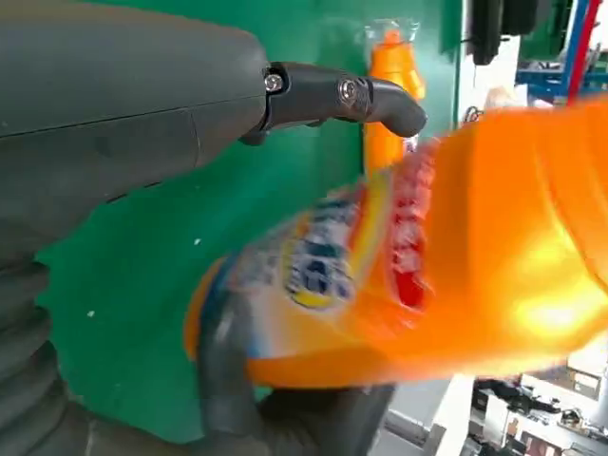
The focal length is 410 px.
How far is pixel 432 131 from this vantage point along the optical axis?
0.743 meters

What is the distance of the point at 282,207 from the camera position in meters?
0.436

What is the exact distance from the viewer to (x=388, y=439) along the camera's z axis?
144.4 centimetres

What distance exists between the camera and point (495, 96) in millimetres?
1015

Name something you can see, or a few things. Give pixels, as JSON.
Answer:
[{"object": "held bottle", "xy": [486, 247]}]

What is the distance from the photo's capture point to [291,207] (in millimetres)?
448

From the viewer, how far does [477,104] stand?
0.940m
